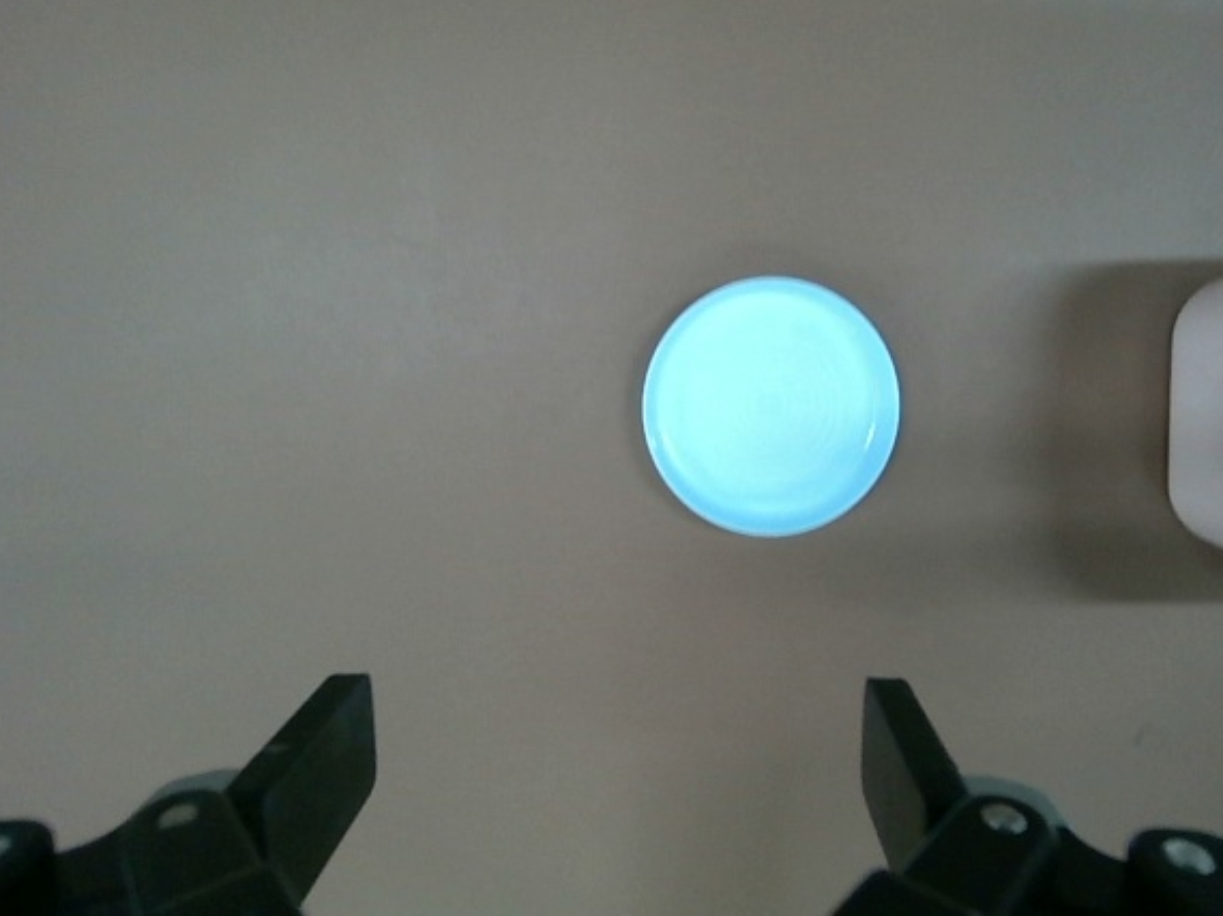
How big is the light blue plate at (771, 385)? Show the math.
Physical size ≈ 18.7 cm
Opposite edges: (680, 498), (862, 316)
Apparent size = sqrt((862 - 680)^2 + (498 - 316)^2) = 257 px
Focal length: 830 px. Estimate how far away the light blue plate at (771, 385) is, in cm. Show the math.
Distance = focal length * physical size / apparent size = 830 * 18.7 / 257 = 60.4 cm
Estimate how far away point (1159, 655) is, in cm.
63.4
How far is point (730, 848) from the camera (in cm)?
64.1
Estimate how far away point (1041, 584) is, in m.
0.630
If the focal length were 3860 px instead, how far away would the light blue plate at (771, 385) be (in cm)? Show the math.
Distance = focal length * physical size / apparent size = 3860 * 18.7 / 257 = 280.9 cm
